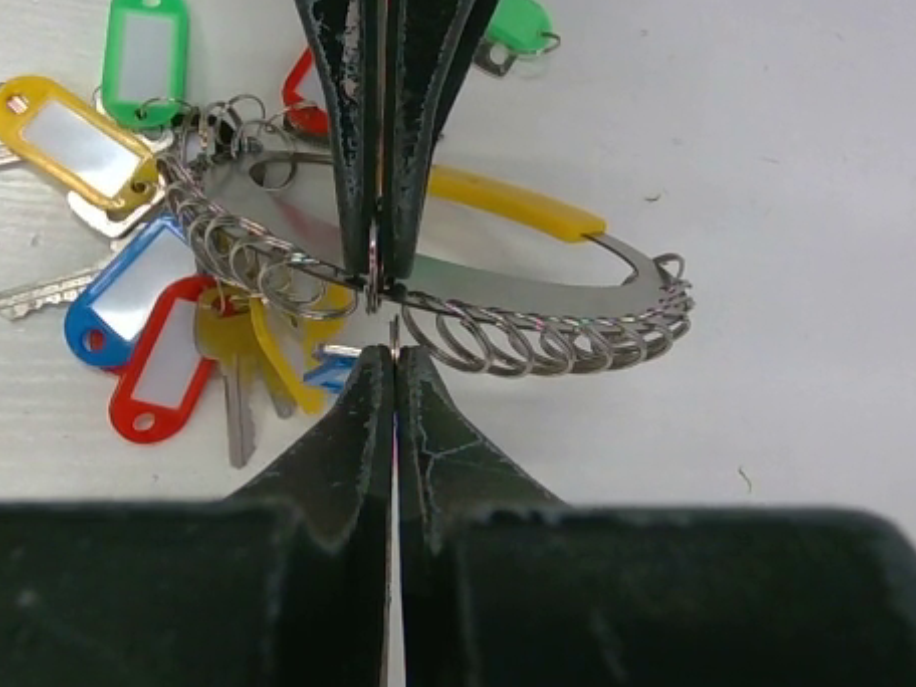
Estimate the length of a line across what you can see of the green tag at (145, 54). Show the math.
True size ~ 2.3 cm
Edge pixels: (105, 51), (187, 59)
Size in pixels = sqrt((187 - 105)**2 + (59 - 51)**2) = 82 px
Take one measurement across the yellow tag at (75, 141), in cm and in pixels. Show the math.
True size ~ 2.2 cm
Edge pixels: (52, 176), (96, 111)
Size in pixels = sqrt((96 - 52)**2 + (176 - 111)**2) = 78 px
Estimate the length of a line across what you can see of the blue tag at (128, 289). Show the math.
True size ~ 1.6 cm
Edge pixels: (103, 270), (152, 308)
Size in pixels = sqrt((152 - 103)**2 + (308 - 270)**2) = 62 px
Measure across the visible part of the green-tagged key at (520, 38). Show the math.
True size ~ 2.6 cm
Edge pixels: (506, 73), (536, 3)
Size in pixels = sqrt((536 - 506)**2 + (73 - 3)**2) = 76 px
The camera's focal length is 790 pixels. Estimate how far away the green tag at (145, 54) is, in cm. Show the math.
Distance = focal length * true size / size in pixels = 790 * 2.3 / 82 = 22.2 cm
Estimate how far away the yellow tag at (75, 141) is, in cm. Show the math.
Distance = focal length * true size / size in pixels = 790 * 2.2 / 78 = 22.3 cm
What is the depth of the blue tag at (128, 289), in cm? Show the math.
Distance = focal length * true size / size in pixels = 790 * 1.6 / 62 = 20.4 cm
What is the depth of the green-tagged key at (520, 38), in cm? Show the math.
Distance = focal length * true size / size in pixels = 790 * 2.6 / 76 = 27.0 cm
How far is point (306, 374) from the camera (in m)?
0.21
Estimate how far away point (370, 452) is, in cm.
9.2
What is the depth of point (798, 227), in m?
0.30
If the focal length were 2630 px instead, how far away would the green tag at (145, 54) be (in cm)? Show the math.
Distance = focal length * true size / size in pixels = 2630 * 2.3 / 82 = 73.8 cm
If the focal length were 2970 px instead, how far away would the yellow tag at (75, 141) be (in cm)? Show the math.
Distance = focal length * true size / size in pixels = 2970 * 2.2 / 78 = 83.8 cm
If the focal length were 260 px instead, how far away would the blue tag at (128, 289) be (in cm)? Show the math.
Distance = focal length * true size / size in pixels = 260 * 1.6 / 62 = 6.7 cm
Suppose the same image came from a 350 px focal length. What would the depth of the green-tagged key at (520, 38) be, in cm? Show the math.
Distance = focal length * true size / size in pixels = 350 * 2.6 / 76 = 12.0 cm
